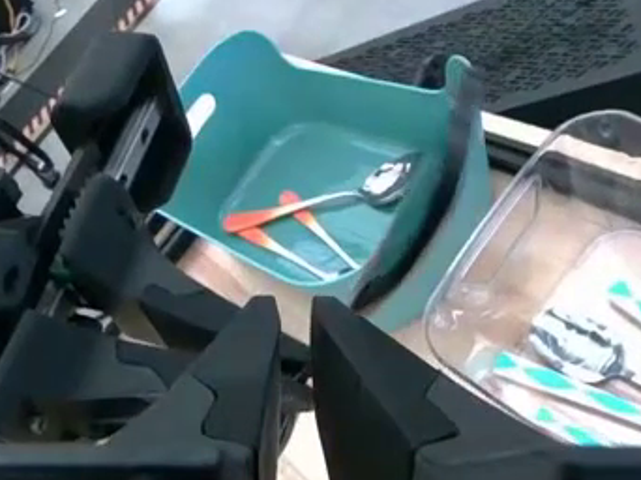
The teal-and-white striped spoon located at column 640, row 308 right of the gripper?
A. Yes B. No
A
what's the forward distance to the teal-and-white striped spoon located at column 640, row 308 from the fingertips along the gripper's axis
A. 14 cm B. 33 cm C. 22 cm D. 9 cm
C
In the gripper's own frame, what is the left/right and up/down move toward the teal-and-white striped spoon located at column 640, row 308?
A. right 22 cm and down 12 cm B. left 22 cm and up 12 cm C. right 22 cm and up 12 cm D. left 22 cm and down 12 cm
A
